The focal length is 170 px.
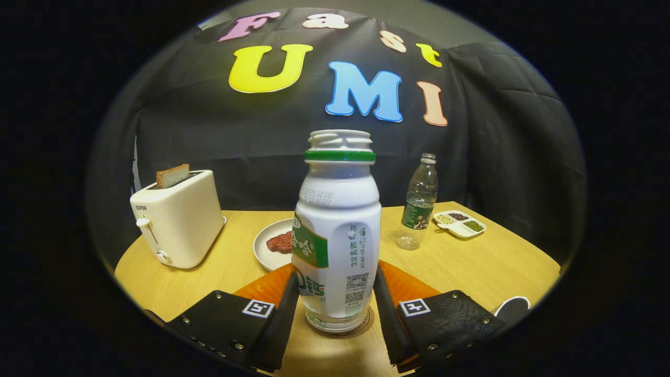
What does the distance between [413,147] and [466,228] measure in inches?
17.78

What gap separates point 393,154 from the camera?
25.13 inches

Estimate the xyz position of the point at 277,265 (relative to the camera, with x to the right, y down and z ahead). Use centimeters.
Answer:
(-10.3, 14.2, 24.1)

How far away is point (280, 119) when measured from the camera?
49.2 centimetres

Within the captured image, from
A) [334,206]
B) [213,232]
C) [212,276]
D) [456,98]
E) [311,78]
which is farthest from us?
[456,98]

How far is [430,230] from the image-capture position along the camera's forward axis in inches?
14.63

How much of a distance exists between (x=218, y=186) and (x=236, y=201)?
0.10m

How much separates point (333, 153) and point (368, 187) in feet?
0.09

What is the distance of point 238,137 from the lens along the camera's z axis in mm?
463

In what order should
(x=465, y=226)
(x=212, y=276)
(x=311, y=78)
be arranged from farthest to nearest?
(x=311, y=78), (x=465, y=226), (x=212, y=276)

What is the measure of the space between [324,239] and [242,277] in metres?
0.23

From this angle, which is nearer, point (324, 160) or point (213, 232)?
point (324, 160)

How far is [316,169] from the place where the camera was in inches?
3.41

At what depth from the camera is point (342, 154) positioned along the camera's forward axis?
0.08 meters

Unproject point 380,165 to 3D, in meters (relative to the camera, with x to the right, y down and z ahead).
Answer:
(0.156, -0.111, 0.635)

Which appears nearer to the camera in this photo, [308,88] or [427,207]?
[427,207]

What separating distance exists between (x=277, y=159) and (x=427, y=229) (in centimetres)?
50.9

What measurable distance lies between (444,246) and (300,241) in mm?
347

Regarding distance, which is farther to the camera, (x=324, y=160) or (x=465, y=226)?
(x=465, y=226)

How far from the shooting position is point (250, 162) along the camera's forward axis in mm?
501

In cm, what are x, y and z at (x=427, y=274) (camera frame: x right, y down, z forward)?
(15.0, 16.5, 22.5)

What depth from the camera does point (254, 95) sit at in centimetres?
43.3

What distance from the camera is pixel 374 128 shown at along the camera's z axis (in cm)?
59.2
